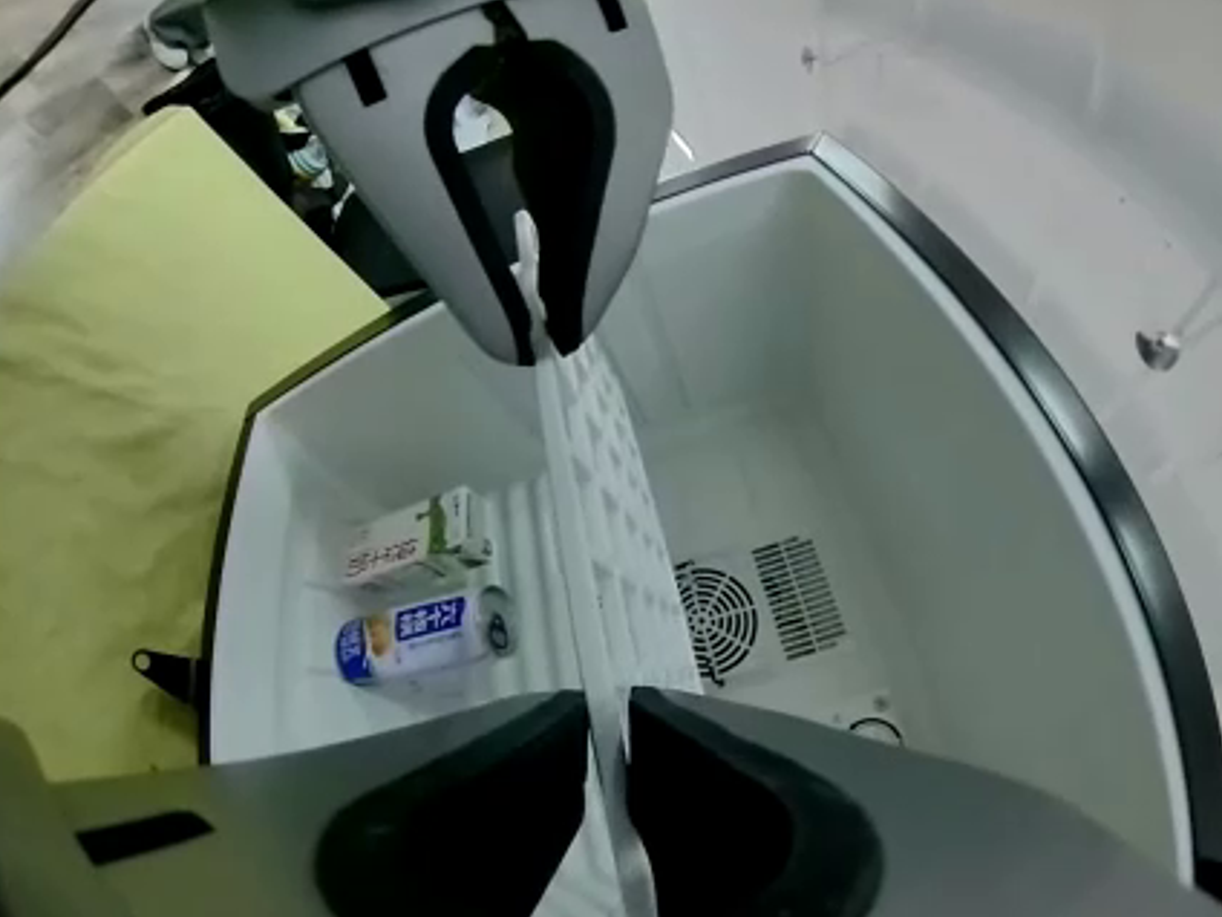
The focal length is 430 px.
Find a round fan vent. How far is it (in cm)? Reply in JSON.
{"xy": [742, 607], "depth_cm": 30.9}
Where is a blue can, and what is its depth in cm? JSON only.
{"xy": [404, 644], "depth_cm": 26.2}
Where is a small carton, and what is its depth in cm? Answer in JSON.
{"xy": [419, 543], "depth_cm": 29.8}
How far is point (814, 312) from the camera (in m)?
0.265
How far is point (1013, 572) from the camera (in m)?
0.136
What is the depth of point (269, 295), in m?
0.361
